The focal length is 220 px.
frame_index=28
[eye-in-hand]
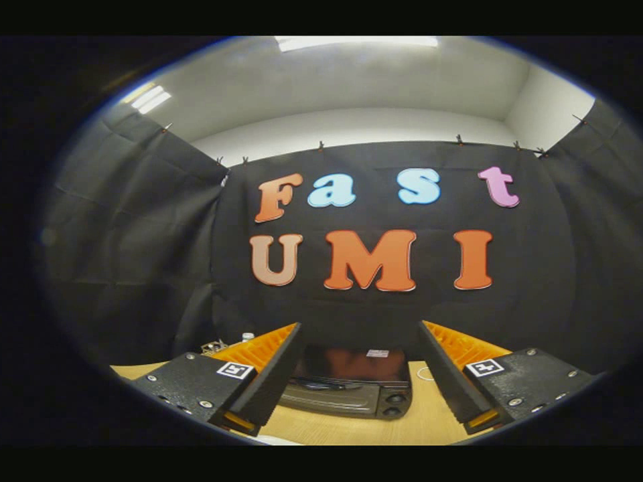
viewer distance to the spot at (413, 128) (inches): 75.2
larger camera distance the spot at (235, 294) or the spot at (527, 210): spot at (235, 294)
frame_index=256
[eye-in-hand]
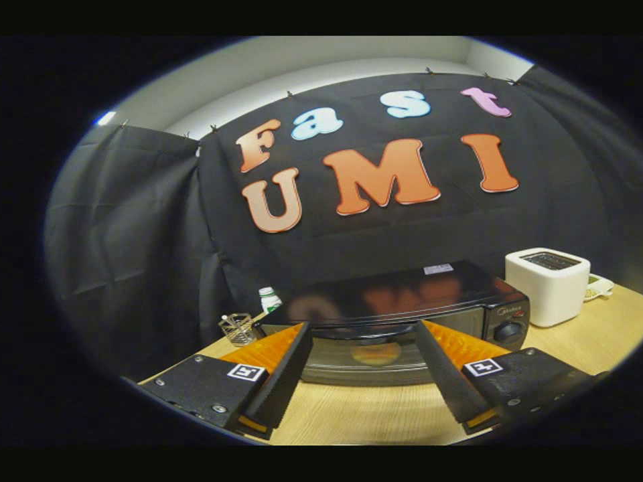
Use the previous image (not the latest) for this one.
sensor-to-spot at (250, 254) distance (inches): 45.1
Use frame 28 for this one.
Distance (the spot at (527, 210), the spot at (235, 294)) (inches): 62.0
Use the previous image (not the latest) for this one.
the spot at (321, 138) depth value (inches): 82.0
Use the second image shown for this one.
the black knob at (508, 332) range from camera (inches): 5.9
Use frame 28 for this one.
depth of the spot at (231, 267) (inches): 45.8
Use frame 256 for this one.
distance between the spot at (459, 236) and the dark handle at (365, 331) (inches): 25.9
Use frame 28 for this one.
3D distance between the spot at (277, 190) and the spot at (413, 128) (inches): 69.5
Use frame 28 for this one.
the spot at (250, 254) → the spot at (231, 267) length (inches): 6.0
